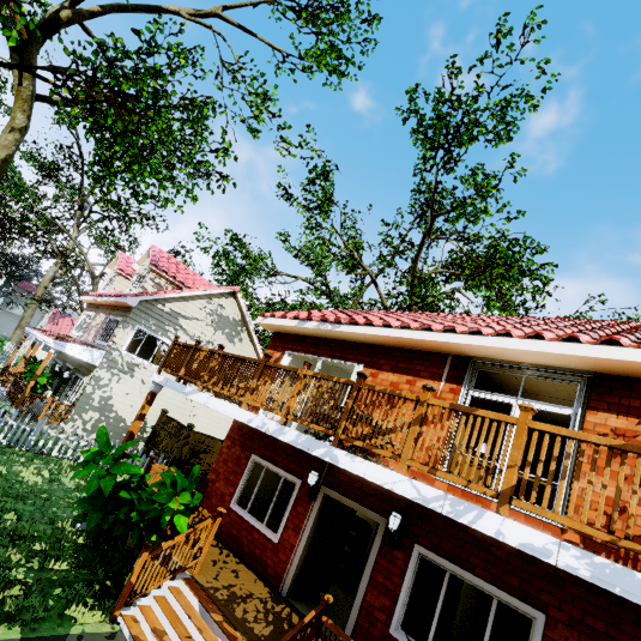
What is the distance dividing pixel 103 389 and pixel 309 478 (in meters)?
12.0

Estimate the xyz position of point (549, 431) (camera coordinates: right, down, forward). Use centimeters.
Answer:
(216, 106, 371)

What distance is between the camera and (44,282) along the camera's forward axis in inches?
1761

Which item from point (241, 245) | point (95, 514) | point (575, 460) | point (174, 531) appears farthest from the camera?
point (241, 245)

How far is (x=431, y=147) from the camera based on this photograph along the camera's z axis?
14.6 metres

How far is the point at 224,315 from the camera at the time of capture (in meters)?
20.1

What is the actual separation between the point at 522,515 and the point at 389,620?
281cm

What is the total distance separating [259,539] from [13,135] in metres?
11.0

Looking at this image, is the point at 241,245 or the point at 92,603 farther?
the point at 241,245

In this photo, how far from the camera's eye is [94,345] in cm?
1765

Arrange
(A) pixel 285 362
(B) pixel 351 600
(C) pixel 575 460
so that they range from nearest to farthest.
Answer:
1. (C) pixel 575 460
2. (B) pixel 351 600
3. (A) pixel 285 362

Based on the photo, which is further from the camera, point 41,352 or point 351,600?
point 41,352

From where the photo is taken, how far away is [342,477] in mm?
8239

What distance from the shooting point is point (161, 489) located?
6.65 meters

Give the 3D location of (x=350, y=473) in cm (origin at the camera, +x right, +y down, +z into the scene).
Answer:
(62, 328, 816)

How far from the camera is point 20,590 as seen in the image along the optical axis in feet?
19.0

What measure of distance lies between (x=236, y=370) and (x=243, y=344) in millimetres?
13840

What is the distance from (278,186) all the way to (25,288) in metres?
60.0

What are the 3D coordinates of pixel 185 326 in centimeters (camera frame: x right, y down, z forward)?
(-669, 31, 1862)

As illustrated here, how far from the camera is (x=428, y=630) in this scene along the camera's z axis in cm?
610

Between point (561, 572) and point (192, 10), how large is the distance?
14.1 metres

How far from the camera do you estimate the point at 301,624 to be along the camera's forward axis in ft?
16.1

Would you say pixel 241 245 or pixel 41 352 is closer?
pixel 241 245
